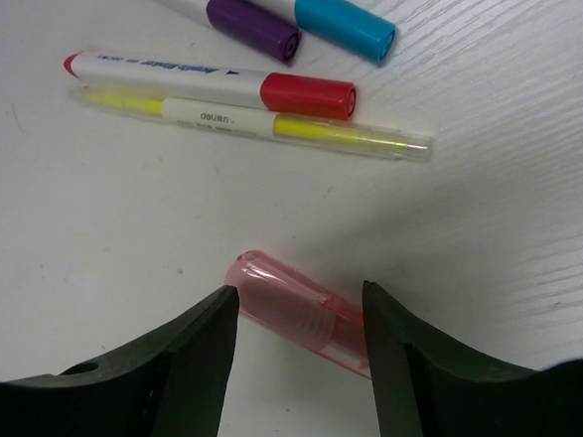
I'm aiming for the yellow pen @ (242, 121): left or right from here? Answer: left
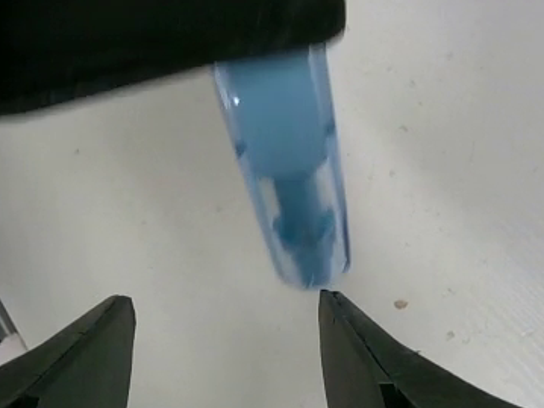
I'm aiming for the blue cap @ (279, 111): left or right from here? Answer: right
